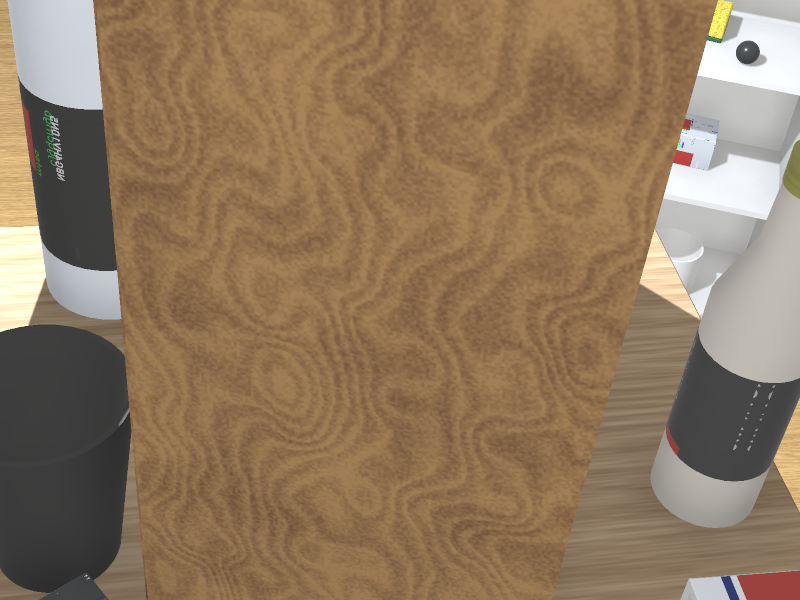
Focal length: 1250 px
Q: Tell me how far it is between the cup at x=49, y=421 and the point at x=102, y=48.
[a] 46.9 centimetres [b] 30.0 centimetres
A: b
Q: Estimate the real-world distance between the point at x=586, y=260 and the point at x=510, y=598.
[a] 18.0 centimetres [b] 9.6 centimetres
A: a
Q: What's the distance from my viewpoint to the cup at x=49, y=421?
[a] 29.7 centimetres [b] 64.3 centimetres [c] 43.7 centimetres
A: b
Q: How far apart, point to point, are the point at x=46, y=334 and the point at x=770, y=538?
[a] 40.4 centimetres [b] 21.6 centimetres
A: a
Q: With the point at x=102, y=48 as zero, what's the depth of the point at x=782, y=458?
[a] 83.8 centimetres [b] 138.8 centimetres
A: b
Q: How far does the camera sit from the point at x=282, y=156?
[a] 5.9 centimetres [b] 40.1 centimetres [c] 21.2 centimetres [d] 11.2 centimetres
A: b
